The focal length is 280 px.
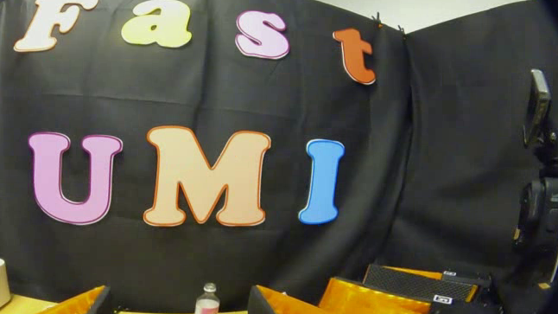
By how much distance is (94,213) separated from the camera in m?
0.612

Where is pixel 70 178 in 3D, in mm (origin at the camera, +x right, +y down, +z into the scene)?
(-569, 65, 604)

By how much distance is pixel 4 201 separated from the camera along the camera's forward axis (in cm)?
50.7

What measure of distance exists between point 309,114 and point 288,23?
387mm

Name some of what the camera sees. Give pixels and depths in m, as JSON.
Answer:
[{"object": "small bottle", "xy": [206, 311], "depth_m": 0.547}]

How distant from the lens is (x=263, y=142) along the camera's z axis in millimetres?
796

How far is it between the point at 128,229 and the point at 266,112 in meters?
0.555

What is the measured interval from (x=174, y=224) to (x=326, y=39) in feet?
2.922

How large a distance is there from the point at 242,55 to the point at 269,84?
0.133 m

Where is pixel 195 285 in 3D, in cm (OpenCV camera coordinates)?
(-21.8, 42.7, 70.6)

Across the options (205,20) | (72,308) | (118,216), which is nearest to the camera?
(72,308)

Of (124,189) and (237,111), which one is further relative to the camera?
(237,111)

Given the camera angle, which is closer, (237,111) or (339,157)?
(237,111)

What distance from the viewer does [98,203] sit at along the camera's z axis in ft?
2.036

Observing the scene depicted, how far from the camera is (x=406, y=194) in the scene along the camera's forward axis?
934 millimetres

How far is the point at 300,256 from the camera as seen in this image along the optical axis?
2.780ft

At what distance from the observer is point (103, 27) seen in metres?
0.666

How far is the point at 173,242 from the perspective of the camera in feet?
2.266
